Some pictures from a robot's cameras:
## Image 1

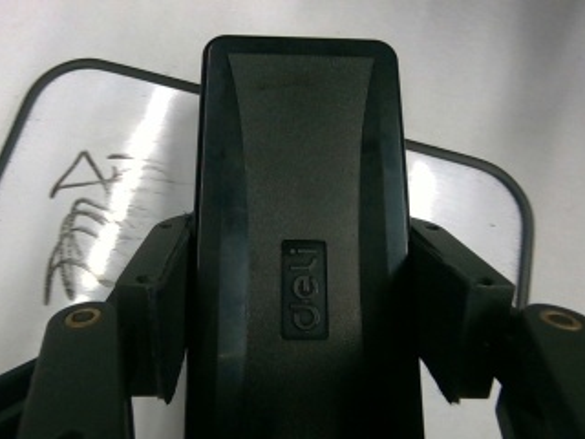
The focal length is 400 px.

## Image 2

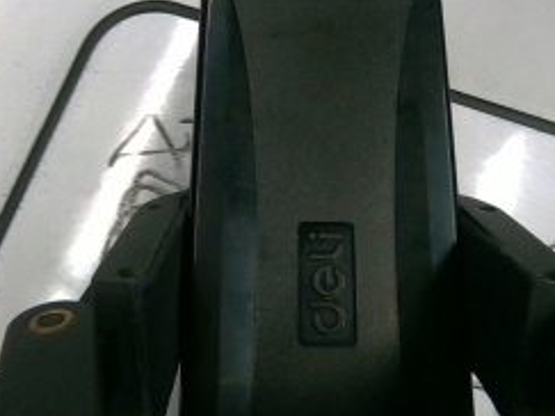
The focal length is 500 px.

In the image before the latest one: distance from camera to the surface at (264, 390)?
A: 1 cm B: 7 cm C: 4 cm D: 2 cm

B: 7 cm

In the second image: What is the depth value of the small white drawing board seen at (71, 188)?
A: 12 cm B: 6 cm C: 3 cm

A: 12 cm

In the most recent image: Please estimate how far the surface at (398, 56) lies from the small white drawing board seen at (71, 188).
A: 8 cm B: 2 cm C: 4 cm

A: 8 cm

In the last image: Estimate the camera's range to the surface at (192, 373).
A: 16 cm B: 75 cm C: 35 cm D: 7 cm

D: 7 cm

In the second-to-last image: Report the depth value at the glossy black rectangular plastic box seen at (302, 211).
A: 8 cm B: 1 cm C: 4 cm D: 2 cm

A: 8 cm

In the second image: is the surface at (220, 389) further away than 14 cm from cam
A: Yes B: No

B: No

